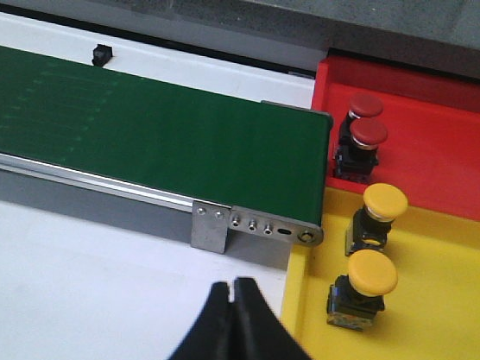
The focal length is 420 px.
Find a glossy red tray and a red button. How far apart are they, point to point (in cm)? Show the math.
Glossy red tray: pixel (444, 154), depth ≈ 53.0 cm
Red button: pixel (363, 104), depth ≈ 45.7 cm
Offset in the image plane ≈ 13.0 cm
Depth offset = 53.0 - 45.7 = 7.3 cm
Distance = sqrt(offset in the image plane^2 + depth offset^2) = sqrt(13.0^2 + 7.3^2) = 14.9 cm
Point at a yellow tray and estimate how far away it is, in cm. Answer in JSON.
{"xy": [432, 354], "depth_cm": 36.1}
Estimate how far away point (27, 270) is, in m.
0.38
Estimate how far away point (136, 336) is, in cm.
35.1
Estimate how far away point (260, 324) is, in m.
0.09
